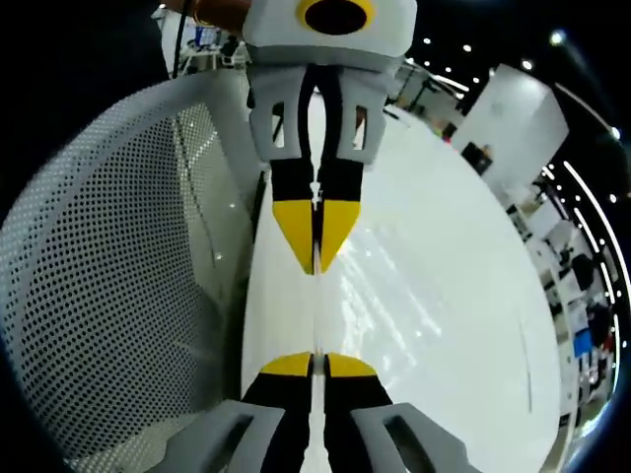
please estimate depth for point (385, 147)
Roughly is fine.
52 cm
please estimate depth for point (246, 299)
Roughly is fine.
18 cm
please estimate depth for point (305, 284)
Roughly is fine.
20 cm
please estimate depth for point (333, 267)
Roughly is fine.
22 cm
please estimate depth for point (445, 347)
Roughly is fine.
21 cm
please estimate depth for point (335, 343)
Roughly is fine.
18 cm
